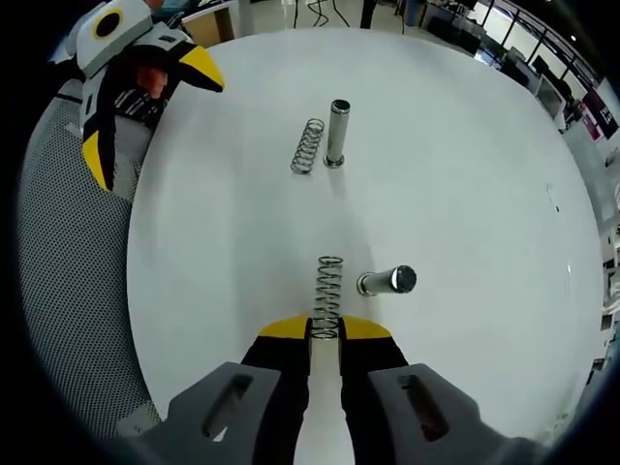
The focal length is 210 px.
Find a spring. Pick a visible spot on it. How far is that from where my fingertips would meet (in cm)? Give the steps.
Where the fingertips would meet: pixel (324, 322), depth ≈ 12.5 cm
Spring: pixel (329, 285), depth ≈ 13.0 cm
Forward = object depth − fingertip depth = 13.0 − 12.5 = 0.5 cm
Right of the fingertips ≈ 0.4 cm
Down from the fingertips ≈ -2.5 cm
Total distance = √(forward² + right² + down²) = √(0.5² + 0.4² + (-2.5)²) = 2.6 cm
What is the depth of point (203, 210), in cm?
14.6
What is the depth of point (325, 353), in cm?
11.6
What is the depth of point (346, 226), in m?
0.143
